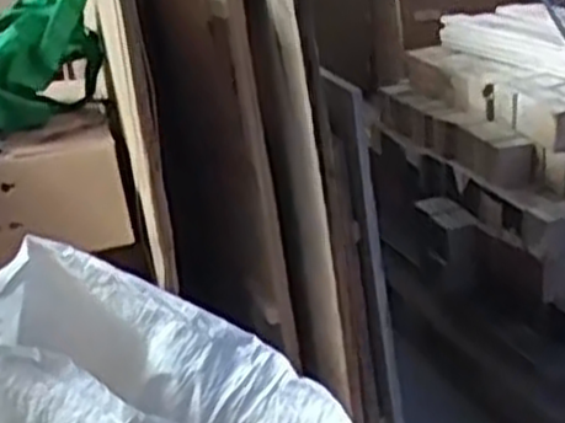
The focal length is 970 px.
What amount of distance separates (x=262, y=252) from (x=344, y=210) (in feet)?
0.52

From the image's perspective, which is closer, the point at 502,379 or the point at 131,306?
the point at 131,306

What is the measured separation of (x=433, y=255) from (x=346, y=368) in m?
0.93

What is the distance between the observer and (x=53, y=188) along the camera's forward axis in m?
1.21

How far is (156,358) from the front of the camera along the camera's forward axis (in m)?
1.01

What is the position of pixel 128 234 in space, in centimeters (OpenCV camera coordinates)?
(-19.3, 2.9, 122.8)

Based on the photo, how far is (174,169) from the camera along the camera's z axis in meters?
1.51

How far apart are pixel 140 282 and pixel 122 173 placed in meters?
0.27

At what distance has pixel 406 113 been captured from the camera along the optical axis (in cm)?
224.7

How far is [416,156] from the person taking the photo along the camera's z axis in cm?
216.9

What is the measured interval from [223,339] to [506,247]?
1019 millimetres

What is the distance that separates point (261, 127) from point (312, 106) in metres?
0.12

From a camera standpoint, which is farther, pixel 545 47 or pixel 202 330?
pixel 545 47

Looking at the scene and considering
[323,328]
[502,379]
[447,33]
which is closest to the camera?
[323,328]

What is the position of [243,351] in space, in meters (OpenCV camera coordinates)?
(-0.040, 0.143, 0.990)

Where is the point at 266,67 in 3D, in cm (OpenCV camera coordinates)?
(-1.7, -15.9, 107.1)

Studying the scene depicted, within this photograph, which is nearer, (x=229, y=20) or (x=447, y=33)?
(x=229, y=20)

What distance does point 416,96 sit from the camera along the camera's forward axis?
232.6 centimetres

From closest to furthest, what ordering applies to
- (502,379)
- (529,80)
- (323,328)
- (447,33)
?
(323,328), (502,379), (529,80), (447,33)

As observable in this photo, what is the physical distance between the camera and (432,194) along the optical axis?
6.947ft

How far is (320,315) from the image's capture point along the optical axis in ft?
3.82

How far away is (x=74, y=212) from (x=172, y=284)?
175 mm

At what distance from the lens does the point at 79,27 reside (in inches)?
51.86
